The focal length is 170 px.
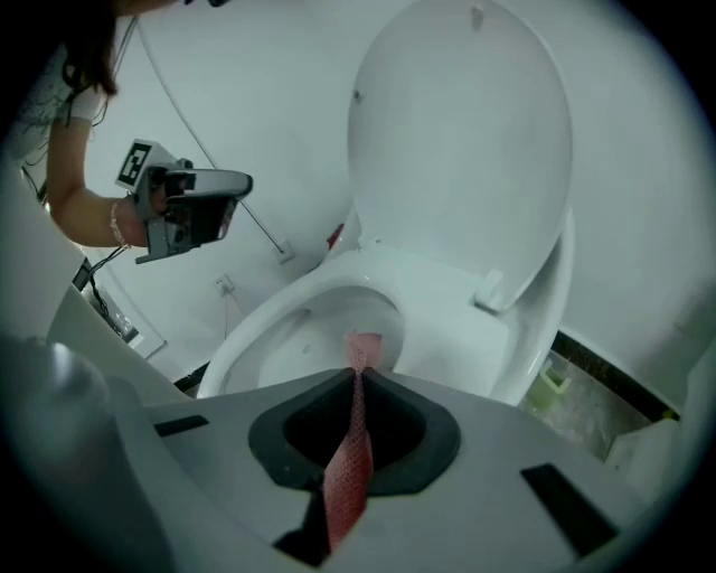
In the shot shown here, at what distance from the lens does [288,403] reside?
0.061m

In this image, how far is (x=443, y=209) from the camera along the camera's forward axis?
20.4cm

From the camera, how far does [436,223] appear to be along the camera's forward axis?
0.221 metres

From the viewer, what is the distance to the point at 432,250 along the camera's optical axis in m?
0.242

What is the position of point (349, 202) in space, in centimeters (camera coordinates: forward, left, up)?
(85.0, 5.0, 45.3)

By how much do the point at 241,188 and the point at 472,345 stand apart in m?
0.299

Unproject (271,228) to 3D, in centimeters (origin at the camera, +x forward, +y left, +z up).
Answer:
(73.0, 41.5, 27.5)

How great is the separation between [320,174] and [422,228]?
72.7 cm

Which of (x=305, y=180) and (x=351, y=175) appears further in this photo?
(x=305, y=180)

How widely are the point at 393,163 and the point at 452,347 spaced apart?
0.287m

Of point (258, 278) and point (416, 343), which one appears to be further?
point (258, 278)

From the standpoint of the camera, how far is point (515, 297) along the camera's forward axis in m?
0.132

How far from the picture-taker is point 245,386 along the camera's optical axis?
262 mm

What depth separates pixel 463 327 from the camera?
14.7 centimetres

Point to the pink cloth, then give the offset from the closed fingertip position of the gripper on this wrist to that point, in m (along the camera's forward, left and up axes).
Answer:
(365, 348), offset (0.010, -0.011, 0.009)

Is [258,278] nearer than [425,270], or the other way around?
[425,270]

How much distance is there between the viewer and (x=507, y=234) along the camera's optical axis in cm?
13.6

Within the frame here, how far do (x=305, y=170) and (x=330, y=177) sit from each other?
4.97 inches
